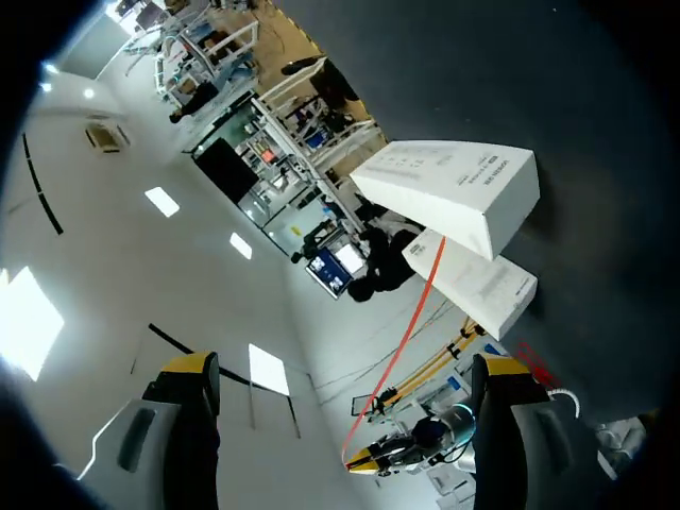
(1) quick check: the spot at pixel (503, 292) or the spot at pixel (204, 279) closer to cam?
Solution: spot at pixel (503, 292)
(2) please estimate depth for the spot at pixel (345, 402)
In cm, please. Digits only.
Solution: 250
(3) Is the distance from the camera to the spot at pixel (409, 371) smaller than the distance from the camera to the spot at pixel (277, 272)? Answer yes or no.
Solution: yes
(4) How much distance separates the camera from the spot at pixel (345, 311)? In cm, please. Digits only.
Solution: 364
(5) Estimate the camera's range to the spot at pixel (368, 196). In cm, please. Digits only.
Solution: 39
